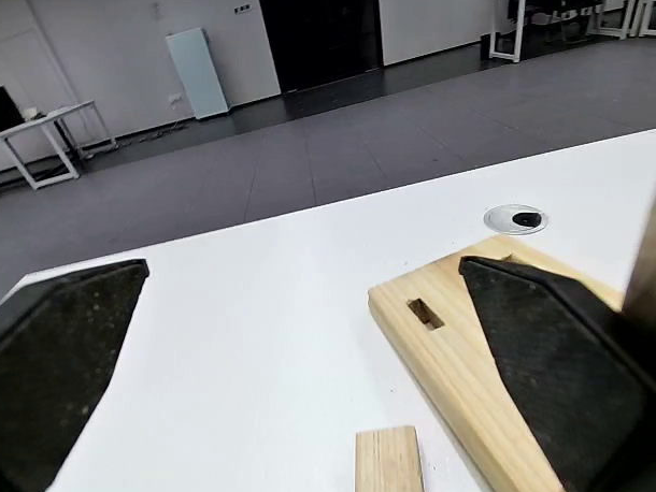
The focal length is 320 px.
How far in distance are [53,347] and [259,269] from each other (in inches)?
14.22

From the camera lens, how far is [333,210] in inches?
20.21

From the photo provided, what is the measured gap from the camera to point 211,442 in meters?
0.235

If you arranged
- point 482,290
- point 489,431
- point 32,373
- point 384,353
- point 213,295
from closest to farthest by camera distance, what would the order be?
point 32,373 → point 482,290 → point 489,431 → point 384,353 → point 213,295

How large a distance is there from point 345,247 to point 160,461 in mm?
284

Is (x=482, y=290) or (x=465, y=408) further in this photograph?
(x=465, y=408)

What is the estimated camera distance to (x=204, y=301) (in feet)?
1.273

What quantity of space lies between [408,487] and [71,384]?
17.1cm

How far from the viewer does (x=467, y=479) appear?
17.7 cm

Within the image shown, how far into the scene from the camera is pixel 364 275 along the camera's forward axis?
14.34 inches

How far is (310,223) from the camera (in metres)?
0.492

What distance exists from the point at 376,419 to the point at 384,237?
0.241 metres

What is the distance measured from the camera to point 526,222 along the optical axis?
38.1 centimetres

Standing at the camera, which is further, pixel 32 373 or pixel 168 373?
pixel 168 373

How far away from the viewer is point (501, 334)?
0.259 feet

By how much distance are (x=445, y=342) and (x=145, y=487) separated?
0.232 m

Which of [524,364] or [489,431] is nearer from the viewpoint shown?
[524,364]

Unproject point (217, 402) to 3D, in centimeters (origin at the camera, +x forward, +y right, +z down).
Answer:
(26.3, -9.1, 12.9)

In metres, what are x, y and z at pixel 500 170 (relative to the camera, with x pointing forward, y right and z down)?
(0.496, 0.259, -0.113)

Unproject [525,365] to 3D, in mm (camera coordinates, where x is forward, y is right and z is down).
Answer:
(71, 43, 26)

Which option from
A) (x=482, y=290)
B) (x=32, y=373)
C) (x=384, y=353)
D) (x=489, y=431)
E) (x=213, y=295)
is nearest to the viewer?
(x=32, y=373)

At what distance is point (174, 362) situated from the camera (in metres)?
0.311

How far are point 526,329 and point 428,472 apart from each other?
0.163 meters
